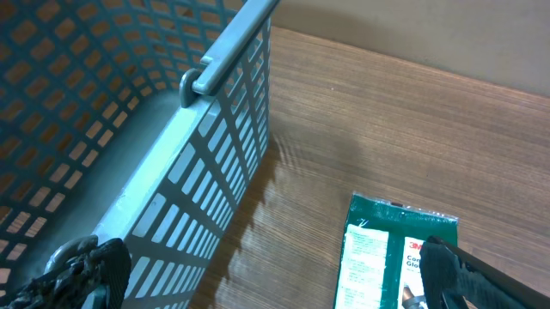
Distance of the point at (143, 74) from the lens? That's 43.1 cm.
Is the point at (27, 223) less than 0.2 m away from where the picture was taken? No.
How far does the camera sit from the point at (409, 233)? Close to 36.1 cm.
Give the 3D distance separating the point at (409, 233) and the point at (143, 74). Around 44.8 cm.
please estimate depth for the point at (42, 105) It's roughly 32.2 cm from the lens.
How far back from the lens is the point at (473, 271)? I'd say 7.2 cm.
